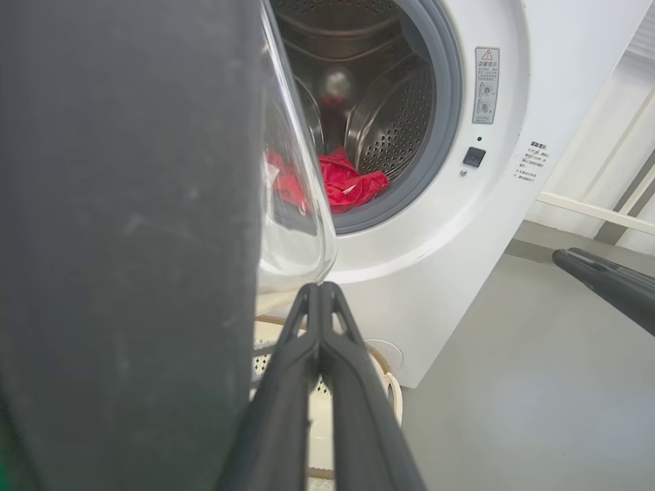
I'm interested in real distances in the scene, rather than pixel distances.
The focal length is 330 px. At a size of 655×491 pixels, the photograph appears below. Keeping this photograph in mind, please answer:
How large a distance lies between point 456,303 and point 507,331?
528mm

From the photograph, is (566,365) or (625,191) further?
(625,191)

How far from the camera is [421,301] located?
1.751ft

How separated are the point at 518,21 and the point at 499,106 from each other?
3.37 inches

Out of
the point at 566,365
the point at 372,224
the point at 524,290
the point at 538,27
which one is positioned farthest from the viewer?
the point at 524,290

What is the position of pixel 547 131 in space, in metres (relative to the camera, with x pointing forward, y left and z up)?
(0.393, -0.258, 0.134)

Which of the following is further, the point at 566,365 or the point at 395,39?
the point at 566,365

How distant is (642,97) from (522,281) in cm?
74.5

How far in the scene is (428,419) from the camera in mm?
631

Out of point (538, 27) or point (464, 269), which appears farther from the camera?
point (464, 269)

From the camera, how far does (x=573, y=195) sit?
4.443 ft

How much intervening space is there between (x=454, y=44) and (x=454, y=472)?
0.652 metres

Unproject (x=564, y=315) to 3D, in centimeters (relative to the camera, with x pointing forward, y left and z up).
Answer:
(107.5, -78.2, -23.1)

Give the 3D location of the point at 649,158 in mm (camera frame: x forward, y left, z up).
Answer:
(1231, -1214, 330)

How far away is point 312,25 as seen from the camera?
66.6 centimetres

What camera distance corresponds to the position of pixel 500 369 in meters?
0.797

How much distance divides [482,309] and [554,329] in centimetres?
23.6

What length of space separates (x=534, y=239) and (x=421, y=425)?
112.0 centimetres

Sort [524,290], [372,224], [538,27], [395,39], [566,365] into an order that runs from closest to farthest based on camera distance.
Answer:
[538,27] < [372,224] < [395,39] < [566,365] < [524,290]

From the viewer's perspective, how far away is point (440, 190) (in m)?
0.460

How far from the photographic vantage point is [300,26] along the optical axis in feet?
2.188

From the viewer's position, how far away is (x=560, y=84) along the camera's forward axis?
0.369 m

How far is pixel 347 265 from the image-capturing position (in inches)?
20.79
